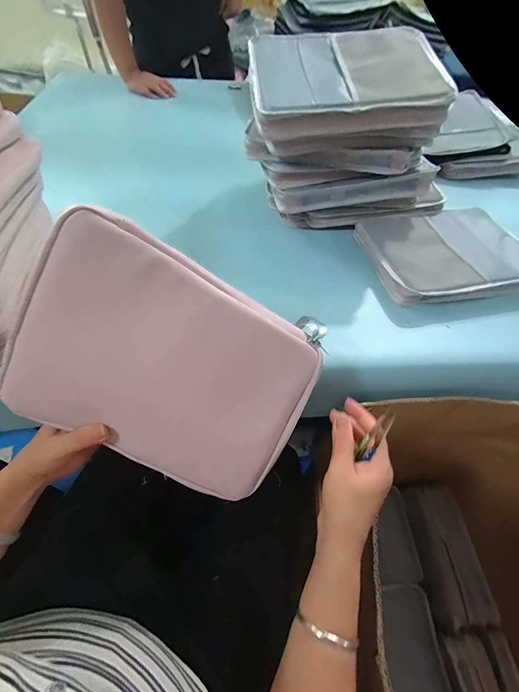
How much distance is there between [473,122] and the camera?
31.21 inches

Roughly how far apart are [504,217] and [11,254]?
937 mm

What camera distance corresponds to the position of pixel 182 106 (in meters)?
1.01

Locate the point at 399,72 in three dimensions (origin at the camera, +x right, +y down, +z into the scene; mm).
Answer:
(210, -410, 479)

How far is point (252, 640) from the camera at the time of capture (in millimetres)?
370

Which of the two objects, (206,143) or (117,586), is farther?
(206,143)

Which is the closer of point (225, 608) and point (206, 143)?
point (225, 608)

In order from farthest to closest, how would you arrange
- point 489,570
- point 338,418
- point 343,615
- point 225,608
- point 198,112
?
point 198,112
point 489,570
point 225,608
point 338,418
point 343,615

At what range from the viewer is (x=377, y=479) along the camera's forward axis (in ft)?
1.03

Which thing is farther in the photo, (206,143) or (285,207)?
(206,143)

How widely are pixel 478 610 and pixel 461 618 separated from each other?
4.5 cm

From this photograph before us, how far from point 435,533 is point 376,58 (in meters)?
0.97

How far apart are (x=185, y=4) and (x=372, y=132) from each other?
108.5 centimetres

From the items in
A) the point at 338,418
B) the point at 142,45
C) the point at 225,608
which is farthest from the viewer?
the point at 142,45

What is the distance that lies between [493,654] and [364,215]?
924mm

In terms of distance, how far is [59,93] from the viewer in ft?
3.01

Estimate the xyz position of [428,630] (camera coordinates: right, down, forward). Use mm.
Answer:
(380, 638, 717)

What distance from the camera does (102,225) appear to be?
256mm

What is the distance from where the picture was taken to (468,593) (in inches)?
27.64

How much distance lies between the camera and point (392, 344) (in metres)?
0.48

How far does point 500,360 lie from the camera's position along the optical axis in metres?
0.46

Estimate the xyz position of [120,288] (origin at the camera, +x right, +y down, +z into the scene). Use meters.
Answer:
(-0.124, -0.051, 0.286)

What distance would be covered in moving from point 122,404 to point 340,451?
23.1 cm
